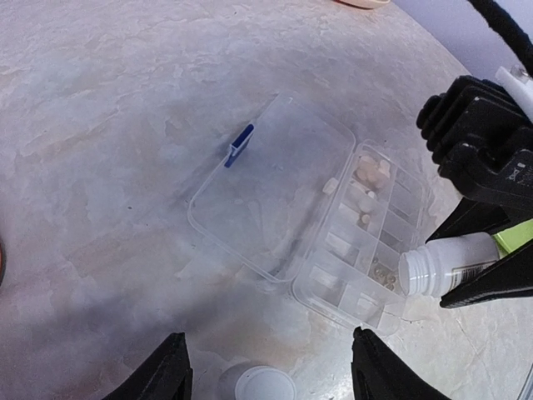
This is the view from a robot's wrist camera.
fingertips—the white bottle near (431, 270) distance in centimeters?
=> 9.4
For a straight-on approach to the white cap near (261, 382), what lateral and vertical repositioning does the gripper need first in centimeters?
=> 0.4 to the left and 5.5 down
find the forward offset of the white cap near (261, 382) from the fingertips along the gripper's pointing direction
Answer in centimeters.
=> 1.4
